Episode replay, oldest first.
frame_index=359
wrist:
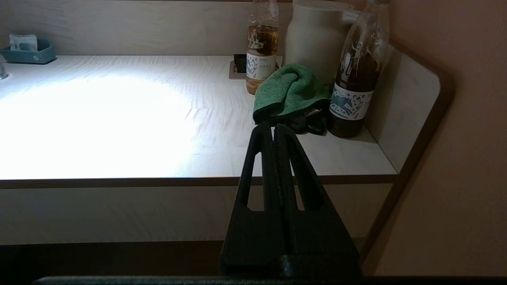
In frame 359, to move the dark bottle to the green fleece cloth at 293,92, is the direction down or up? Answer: down
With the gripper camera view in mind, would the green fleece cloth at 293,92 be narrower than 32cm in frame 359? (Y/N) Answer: Y
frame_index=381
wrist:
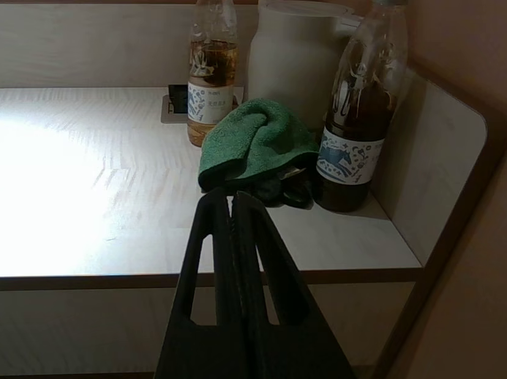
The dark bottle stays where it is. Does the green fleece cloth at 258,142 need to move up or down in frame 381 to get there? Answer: up
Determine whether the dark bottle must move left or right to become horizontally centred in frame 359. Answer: left
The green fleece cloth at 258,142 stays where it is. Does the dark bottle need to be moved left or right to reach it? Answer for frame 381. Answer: left
